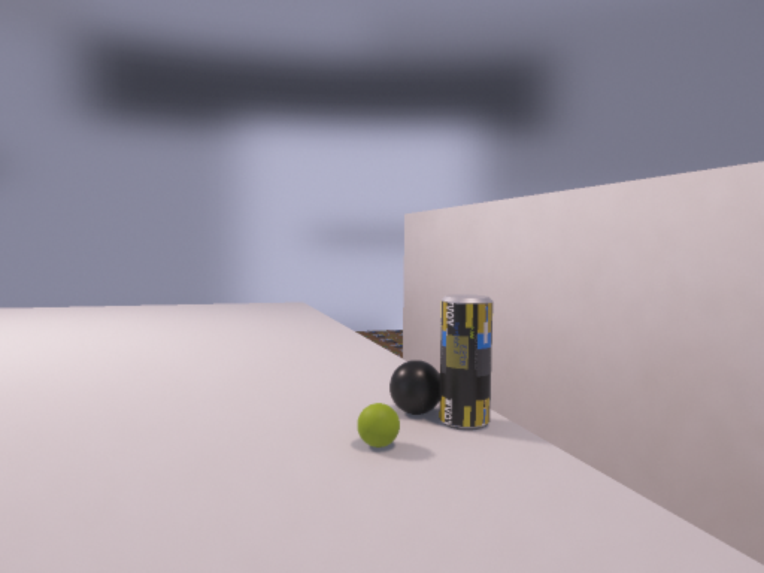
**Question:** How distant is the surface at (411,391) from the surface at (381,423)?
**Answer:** 96 millimetres

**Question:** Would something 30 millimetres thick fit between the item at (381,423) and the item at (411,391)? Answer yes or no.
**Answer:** Yes

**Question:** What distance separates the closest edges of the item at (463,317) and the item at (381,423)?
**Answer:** 67 millimetres

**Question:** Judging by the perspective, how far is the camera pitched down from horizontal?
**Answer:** 4°

